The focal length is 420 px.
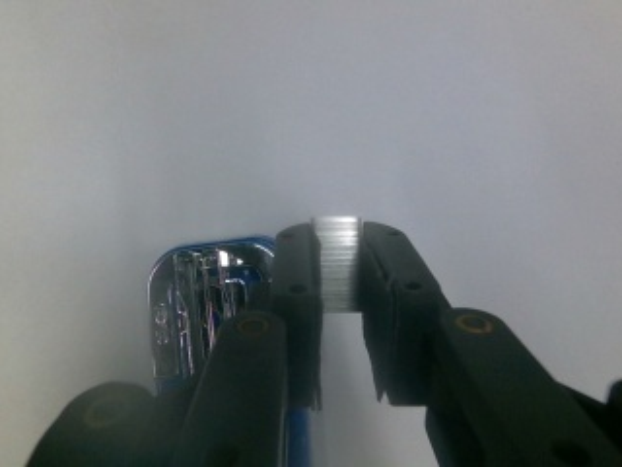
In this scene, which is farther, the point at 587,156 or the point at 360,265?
the point at 587,156

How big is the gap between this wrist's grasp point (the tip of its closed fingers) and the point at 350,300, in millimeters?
11

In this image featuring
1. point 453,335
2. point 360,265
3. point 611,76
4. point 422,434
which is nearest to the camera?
point 453,335

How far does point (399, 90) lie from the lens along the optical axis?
0.594ft

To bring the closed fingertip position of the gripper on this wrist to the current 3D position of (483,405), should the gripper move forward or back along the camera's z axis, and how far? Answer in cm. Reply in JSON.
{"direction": "back", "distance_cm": 5.6}

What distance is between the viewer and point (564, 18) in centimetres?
18.5

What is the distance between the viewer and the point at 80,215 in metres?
0.175

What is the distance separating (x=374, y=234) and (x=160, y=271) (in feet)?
0.298

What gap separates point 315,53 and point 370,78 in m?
0.026

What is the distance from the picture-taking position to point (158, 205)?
17.5 cm

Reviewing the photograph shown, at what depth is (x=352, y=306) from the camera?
0.370 feet

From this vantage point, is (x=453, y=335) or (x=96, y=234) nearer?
(x=453, y=335)

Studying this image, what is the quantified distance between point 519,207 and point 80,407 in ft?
0.548

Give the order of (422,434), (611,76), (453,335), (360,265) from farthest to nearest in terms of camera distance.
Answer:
(611,76), (422,434), (360,265), (453,335)

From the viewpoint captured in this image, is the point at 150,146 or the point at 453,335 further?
the point at 150,146

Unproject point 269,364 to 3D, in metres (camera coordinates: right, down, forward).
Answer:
(-0.006, 0.020, 0.064)

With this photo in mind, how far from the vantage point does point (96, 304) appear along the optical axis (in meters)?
0.169

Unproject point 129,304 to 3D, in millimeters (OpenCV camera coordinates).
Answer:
(-74, 29, 169)

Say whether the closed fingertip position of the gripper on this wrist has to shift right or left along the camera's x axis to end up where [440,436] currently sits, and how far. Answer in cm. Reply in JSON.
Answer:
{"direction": "right", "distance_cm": 1.7}

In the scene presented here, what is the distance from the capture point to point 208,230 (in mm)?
173

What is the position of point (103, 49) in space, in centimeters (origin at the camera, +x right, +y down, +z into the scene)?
(-9.3, -8.3, 18.7)

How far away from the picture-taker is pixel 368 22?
18.6cm

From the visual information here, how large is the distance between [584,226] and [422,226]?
0.210 feet

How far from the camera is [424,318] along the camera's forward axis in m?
0.078

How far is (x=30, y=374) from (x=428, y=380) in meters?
0.163

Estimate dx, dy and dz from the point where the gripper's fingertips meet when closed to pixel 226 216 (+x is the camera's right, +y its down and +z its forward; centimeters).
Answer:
(-4.0, -1.5, 6.2)

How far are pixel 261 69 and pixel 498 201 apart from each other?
0.376 feet
